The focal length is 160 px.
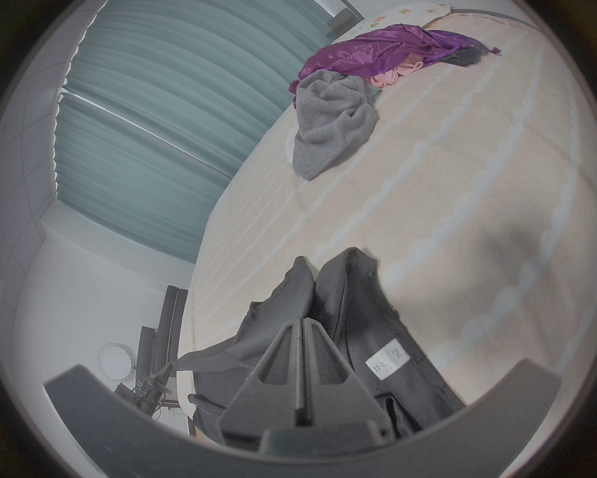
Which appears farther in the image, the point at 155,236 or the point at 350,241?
the point at 155,236

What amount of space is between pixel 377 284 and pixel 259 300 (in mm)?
199

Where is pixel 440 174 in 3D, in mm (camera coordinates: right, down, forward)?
(140, -64, 120)

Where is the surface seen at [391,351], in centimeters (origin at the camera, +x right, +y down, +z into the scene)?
(7.1, 8.5, 9.7)

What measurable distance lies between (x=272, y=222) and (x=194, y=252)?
2.32m

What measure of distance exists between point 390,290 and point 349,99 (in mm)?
264

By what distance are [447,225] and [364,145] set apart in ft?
0.56

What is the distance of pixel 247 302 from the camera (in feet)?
0.95

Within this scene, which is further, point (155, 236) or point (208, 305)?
point (155, 236)

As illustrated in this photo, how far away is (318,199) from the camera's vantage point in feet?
0.81

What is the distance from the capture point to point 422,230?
4.81 inches

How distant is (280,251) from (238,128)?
1424mm

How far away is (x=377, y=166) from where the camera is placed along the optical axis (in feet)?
0.60

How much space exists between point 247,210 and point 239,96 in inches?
48.24

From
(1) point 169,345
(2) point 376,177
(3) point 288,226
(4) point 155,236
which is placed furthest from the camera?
(4) point 155,236

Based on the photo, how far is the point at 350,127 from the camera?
19.9 cm

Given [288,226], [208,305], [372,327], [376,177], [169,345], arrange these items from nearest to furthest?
1. [372,327]
2. [376,177]
3. [288,226]
4. [208,305]
5. [169,345]

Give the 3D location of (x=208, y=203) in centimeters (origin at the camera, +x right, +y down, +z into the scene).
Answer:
(-100.2, -39.4, 163.1)

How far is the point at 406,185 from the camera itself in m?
0.15

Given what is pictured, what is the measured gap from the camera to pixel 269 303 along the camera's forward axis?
0.21 meters

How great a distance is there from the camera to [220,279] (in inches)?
17.83

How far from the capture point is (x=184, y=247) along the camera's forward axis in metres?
2.00

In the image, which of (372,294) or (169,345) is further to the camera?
(169,345)
